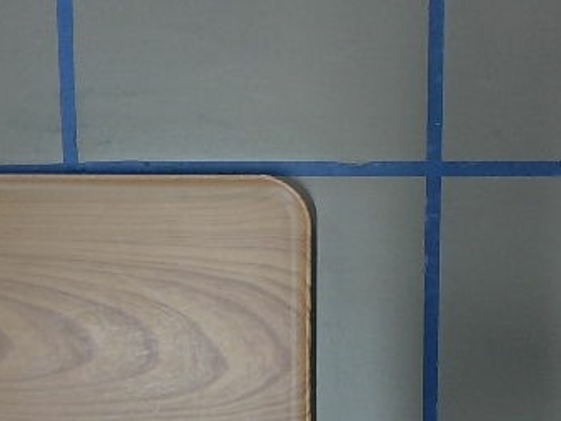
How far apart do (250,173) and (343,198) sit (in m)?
0.07

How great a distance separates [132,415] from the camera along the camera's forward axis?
0.53 meters

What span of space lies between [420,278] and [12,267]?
0.28 m

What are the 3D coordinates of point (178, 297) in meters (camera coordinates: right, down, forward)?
(-0.069, 0.059, 0.527)

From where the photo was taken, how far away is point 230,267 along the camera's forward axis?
1.715ft

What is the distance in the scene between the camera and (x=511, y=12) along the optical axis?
19.66 inches

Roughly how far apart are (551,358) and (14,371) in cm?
36.8

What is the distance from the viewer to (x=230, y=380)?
52.7 cm

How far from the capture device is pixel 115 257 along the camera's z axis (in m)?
0.53

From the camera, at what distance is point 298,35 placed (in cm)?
51.0

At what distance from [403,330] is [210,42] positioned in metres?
0.23

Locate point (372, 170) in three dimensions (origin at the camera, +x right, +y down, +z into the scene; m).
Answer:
(0.061, -0.027, 0.513)

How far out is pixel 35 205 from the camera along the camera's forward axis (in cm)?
52.9

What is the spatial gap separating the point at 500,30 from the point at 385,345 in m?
0.22

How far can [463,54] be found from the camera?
1.652 ft

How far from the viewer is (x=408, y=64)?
50.6cm

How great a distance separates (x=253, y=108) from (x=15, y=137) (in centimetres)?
16.2

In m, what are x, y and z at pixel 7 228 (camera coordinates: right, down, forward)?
(-0.186, 0.013, 0.532)
